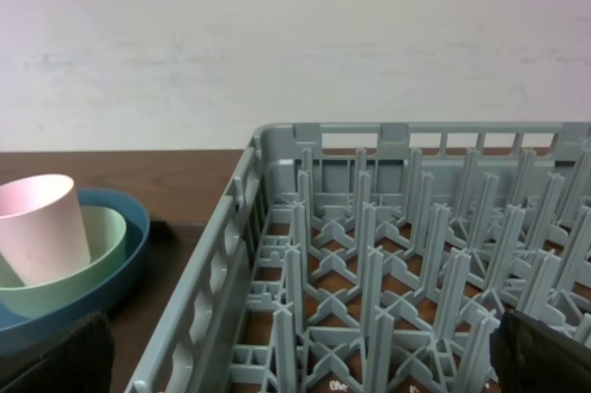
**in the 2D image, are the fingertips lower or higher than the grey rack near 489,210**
The fingertips are lower in the 2D image.

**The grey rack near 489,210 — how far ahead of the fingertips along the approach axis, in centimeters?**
The gripper's remaining advance to be level with the grey rack near 489,210 is 24.5cm.

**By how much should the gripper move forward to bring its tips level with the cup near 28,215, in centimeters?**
The forward offset of the cup near 28,215 from the gripper's fingertips along the gripper's axis is 18.8cm.

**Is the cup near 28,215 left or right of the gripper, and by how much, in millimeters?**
The left/right displacement of the cup near 28,215 relative to the tool tip is 205mm left.

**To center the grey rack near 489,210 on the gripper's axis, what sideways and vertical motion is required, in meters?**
The alignment correction needed for the grey rack near 489,210 in the gripper's frame is 0.173m right and 0.080m down.

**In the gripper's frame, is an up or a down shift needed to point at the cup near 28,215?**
For pointing at the cup near 28,215, the required vertical shift in gripper coordinates is down.

